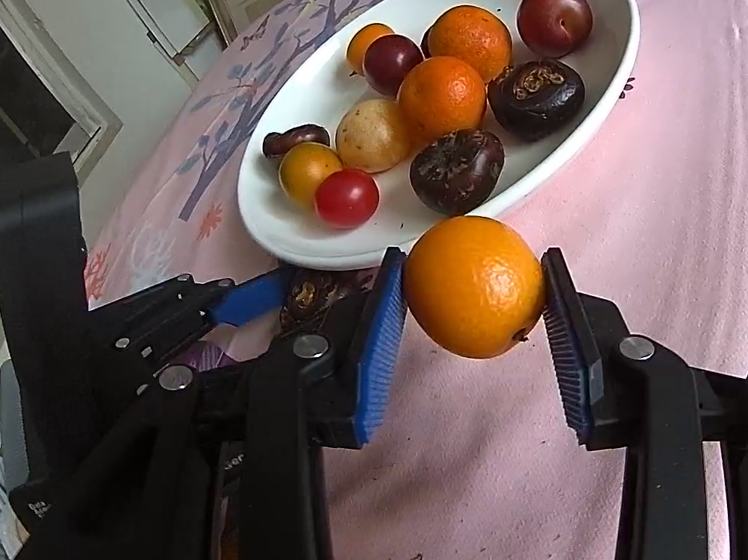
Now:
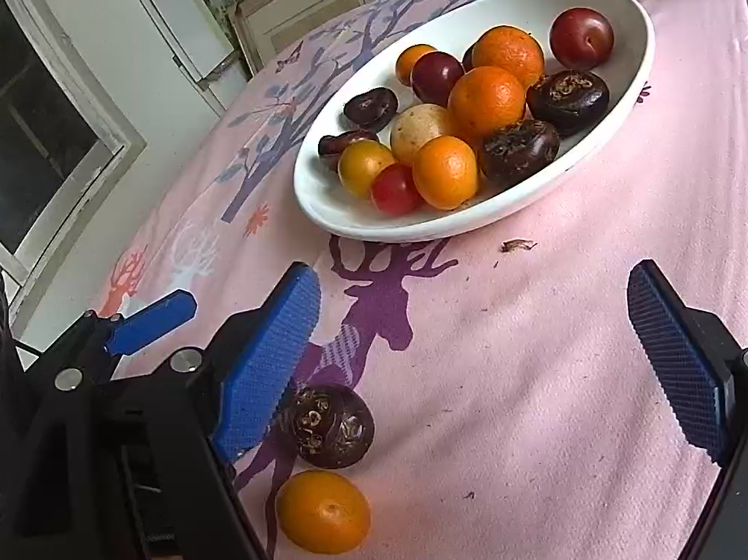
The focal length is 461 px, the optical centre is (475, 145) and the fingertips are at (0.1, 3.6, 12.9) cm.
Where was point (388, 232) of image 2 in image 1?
[323, 256]
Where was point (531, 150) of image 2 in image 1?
[473, 169]
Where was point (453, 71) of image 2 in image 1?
[409, 58]
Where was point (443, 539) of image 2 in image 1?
out of view
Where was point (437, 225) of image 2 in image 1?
[376, 249]
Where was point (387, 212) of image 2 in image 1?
[332, 225]
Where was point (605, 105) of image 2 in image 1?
[580, 104]
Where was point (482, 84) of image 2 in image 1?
[434, 79]
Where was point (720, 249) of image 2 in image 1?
[710, 298]
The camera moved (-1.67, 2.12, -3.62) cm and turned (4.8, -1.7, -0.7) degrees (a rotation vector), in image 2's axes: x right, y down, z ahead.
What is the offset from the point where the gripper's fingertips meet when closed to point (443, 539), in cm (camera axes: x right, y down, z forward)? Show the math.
Same point in image 1: out of view, so can't triangulate
Depth ~ 12.1 cm
Right of the camera ~ -1.2 cm
Down from the camera ~ 14.3 cm
Offset = (right, down, depth) - fingertips = (-1.2, 14.3, 12.1) - (0.1, 3.6, 12.9) = (-1.3, 10.7, -0.8) cm
Would closing now pinch that exact spot? no
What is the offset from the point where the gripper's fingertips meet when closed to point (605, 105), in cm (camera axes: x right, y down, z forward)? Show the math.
Same point in image 1: (580, 104)
Lens distortion: small
With the camera's turn undone = (580, 104) rotated by (-4.8, 1.7, 0.7) degrees = (594, 144)
Disparity in y = 144 - 105 = 39 px
Pixels from centre = 144 - 145 = -1 px
Depth = (focal length * move down - pixels from centre * move ahead) / disparity = (461 * 2.12 - (-1) * (-3.62)) / 39 = (977.32 - 3.62) / 39 = 973.7 / 39 = 25.0 cm
Right of the camera ~ 7.2 cm
Down from the camera ~ -2.2 cm
Offset = (right, down, depth) - fingertips = (7.2, -2.2, 25.0) - (0.1, 3.6, 12.9) = (7.1, -5.8, 12.1) cm
Would closing now pinch that exact spot? no
